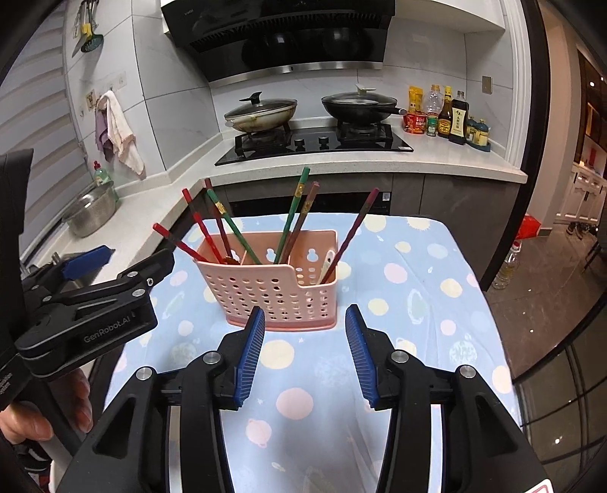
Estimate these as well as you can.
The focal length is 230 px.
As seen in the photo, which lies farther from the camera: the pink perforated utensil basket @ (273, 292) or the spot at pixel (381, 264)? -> spot at pixel (381, 264)
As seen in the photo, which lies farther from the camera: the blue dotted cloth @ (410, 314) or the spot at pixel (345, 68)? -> spot at pixel (345, 68)
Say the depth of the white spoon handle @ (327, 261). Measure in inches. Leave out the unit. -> 12.8
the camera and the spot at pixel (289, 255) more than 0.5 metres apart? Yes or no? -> no
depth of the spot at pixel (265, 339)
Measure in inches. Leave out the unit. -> 13.6
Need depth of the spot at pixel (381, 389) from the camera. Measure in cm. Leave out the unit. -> 6.7
